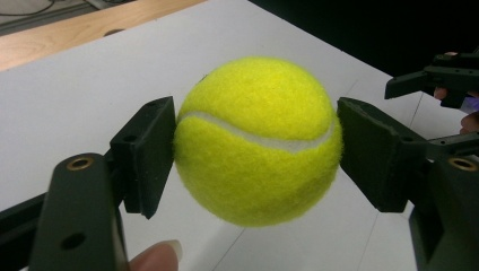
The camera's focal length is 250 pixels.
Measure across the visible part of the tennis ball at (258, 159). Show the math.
Real size ≈ 5.5 cm
Edges: (258, 57), (258, 226)
Apparent size = 226 - 57 = 169 px
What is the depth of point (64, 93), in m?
0.258
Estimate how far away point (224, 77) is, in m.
0.073
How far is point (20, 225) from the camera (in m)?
0.063
